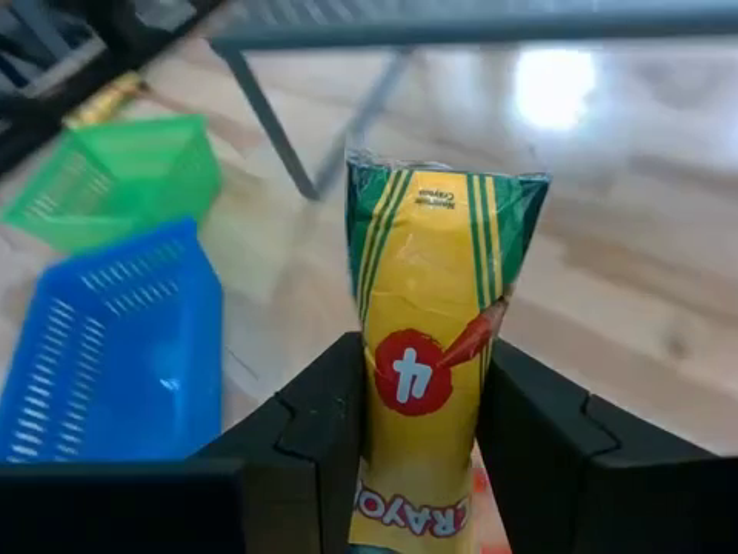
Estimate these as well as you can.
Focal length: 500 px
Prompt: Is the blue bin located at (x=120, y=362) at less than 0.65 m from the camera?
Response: Yes.

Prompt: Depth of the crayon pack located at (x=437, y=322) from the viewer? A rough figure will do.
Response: I'd estimate 8 cm.

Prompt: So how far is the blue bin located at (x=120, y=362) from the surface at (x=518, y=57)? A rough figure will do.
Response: Looks like 38 cm.

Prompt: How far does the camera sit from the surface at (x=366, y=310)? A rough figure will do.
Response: I'd say 8 cm.

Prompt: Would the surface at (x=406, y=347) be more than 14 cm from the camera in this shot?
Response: No.

